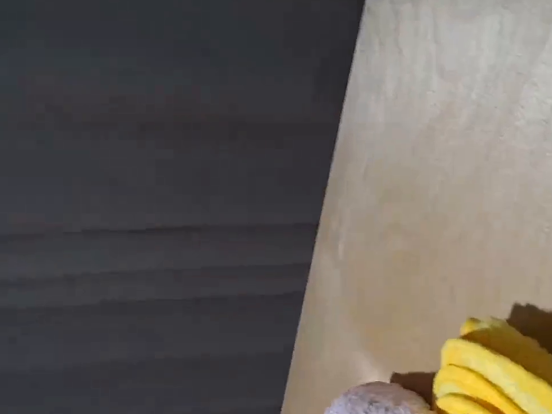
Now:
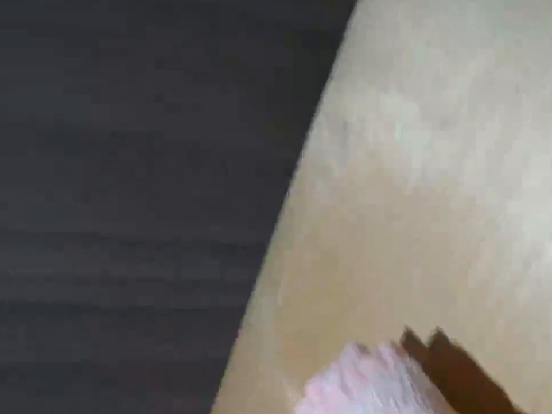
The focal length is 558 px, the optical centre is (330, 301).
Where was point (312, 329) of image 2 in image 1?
[381, 289]
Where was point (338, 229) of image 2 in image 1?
[399, 157]
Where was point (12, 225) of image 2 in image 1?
[79, 231]
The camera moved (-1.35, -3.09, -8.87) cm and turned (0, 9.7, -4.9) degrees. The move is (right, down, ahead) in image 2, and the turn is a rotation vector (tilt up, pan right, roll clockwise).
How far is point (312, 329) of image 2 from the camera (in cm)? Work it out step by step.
In image 1: (381, 289)
Lens distortion: small
Corrected for the turn = (381, 289) rotated by (0, -9.7, 4.9) degrees = (287, 289)
Parallax in y = 289 - 329 = -40 px
Pixels from centre = 289 - 301 = -12 px
Depth = (focal length · move down - pixels from centre · move ahead) / parallax = (558 · (-3.09) - (-12) · (-8.87)) / (-40) = (-1724.22 - 106.44) / (-40) = -1830.66 / (-40) = 45.8 cm
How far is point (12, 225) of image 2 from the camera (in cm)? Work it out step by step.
In image 1: (79, 231)
Lens distortion: too large to triangulate
Estimated depth ≈ 95.0 cm
